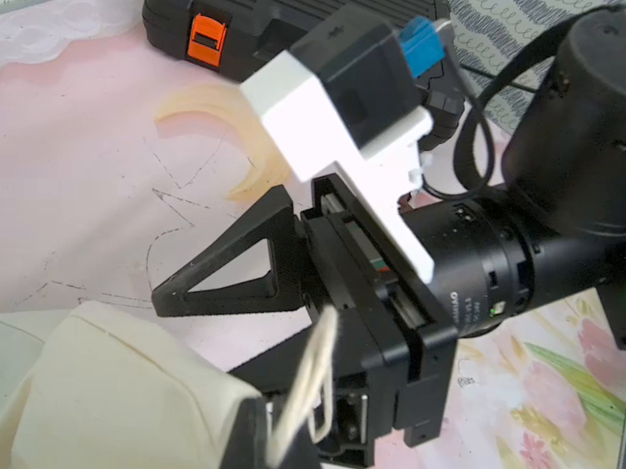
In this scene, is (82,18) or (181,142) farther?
(82,18)

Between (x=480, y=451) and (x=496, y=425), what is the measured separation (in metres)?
0.029

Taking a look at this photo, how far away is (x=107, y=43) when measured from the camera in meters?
0.431

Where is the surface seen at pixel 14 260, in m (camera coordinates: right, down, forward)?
(-0.227, 0.018, 0.299)

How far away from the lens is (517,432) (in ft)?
1.285

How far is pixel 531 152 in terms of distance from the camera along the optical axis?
0.168m

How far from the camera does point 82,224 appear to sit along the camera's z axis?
33.0 cm

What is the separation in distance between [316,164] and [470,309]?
96mm

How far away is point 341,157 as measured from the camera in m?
0.129

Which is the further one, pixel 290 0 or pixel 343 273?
pixel 290 0

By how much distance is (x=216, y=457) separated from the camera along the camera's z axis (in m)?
0.125

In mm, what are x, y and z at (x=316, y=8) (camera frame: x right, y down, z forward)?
(3, -250, 469)

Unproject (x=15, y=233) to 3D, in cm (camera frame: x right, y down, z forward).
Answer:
(-23.4, -0.1, 30.7)

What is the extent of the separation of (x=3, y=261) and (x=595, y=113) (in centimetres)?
36.2

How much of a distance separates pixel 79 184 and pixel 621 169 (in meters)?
0.364

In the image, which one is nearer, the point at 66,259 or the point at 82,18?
the point at 66,259

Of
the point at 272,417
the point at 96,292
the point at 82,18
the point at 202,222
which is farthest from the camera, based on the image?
the point at 82,18

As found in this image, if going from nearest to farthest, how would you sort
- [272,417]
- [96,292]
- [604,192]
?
[272,417], [604,192], [96,292]

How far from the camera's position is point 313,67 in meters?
0.118

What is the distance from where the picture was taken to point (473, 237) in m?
0.183

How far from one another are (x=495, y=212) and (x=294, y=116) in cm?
11.3

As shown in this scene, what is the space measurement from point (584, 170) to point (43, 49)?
0.476 metres

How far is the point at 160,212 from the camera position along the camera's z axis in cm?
36.2
